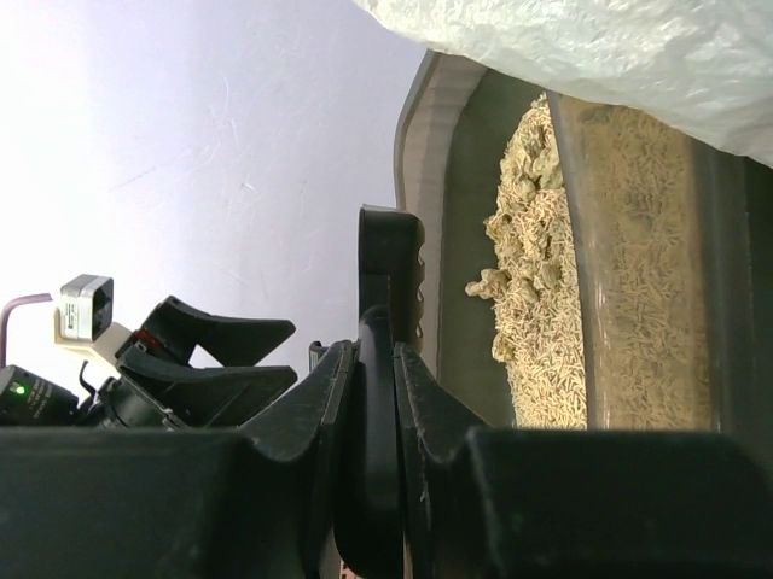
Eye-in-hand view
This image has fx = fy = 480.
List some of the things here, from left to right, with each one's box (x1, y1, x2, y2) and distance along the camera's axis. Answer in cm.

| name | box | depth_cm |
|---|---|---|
| white plastic bag | [355, 0, 773, 166] | 9.0 |
| clear plastic container | [551, 95, 713, 429] | 15.3 |

